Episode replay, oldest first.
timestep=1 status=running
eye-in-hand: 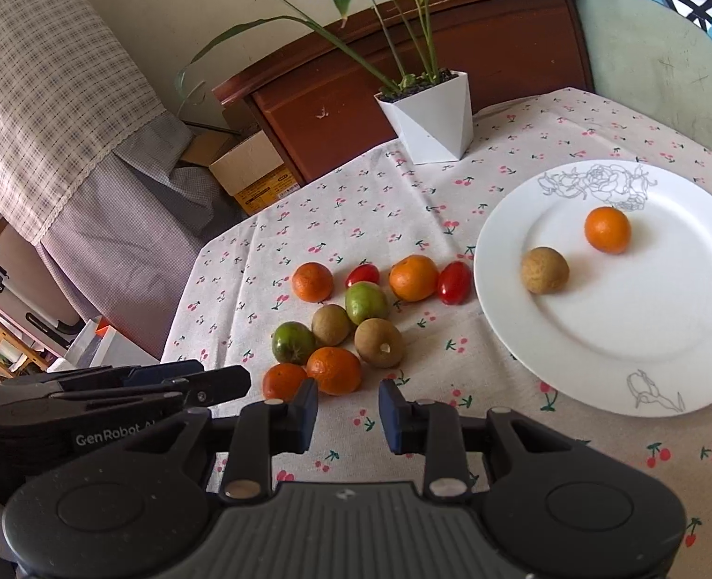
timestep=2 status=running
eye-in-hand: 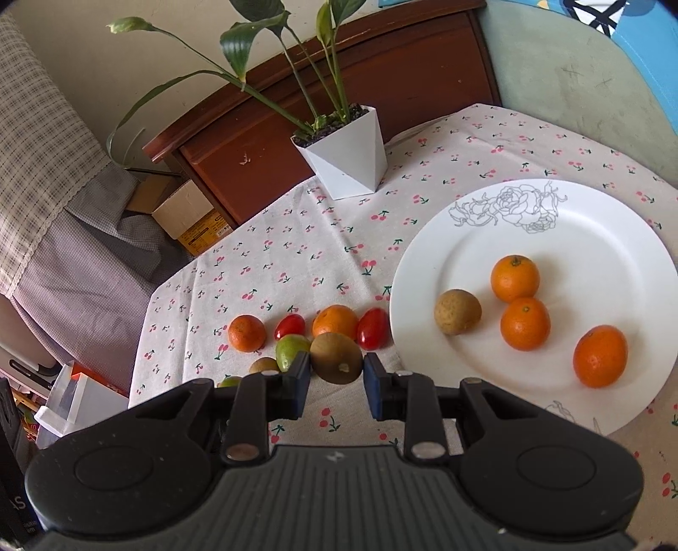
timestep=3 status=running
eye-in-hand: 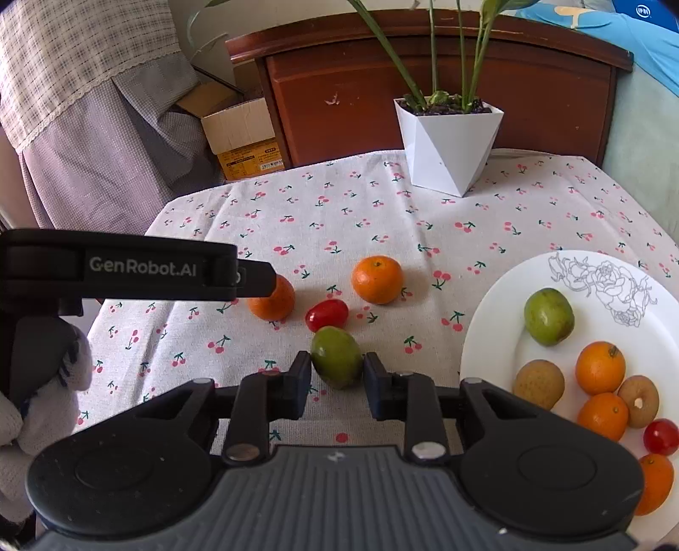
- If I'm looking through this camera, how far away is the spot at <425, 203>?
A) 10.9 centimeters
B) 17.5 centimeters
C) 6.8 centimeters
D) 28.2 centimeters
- D)
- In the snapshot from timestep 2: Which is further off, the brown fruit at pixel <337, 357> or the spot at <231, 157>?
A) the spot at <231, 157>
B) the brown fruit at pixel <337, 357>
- A)
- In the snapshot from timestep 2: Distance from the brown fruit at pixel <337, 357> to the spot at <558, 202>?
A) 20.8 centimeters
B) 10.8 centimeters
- A)
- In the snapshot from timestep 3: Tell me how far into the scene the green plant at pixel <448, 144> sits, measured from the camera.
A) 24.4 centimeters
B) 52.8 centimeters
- A)
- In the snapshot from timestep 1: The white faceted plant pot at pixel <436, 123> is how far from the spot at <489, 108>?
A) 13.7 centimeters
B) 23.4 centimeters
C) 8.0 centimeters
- A)
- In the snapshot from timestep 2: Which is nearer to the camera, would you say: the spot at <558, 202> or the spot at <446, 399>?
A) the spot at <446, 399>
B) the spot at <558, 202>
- A)
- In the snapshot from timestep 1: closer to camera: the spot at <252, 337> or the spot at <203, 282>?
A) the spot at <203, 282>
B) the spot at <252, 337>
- B)
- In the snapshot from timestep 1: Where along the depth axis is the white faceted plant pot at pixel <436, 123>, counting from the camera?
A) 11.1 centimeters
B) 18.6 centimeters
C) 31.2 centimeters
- C)
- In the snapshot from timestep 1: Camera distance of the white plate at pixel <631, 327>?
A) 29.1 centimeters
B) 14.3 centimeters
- B)
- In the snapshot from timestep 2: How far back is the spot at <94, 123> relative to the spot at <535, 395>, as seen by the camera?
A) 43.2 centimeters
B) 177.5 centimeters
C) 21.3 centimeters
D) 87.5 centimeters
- A)
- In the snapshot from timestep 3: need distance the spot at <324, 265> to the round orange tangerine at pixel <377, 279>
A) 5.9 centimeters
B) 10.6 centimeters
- A)
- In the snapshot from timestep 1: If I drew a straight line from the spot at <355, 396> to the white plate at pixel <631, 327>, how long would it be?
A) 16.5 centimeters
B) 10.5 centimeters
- A)
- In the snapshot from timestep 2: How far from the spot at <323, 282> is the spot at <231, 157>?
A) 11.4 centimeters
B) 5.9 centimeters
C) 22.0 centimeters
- C)
